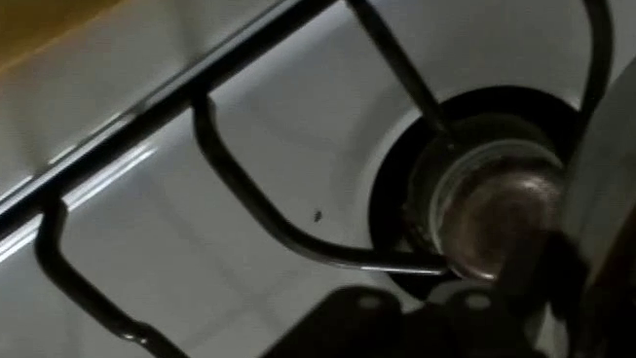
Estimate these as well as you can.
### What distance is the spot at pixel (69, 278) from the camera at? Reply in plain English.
Estimated at 22.0 centimeters.

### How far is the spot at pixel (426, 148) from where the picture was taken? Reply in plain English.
The camera is 26.8 centimeters from the spot at pixel (426, 148).

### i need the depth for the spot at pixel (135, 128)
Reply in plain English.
Depth: 23.1 centimeters.

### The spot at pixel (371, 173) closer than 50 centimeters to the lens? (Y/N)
Y

